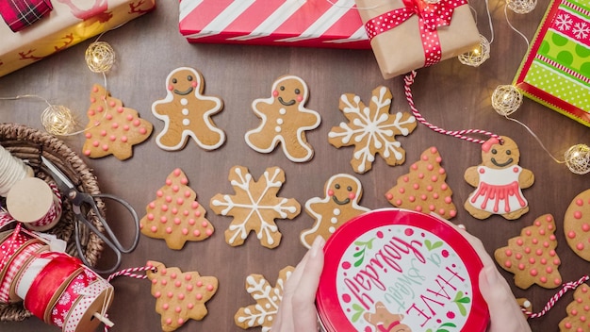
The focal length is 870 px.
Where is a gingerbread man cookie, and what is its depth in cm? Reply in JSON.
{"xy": [285, 120], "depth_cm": 95.5}
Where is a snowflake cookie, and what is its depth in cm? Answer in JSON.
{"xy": [254, 206], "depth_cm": 94.4}
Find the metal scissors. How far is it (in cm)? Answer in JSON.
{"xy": [81, 216], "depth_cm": 91.0}
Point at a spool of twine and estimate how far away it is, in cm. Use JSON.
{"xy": [35, 204], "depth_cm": 87.7}
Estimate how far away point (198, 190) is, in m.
0.953
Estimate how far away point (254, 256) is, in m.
0.943
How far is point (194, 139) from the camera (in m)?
0.954
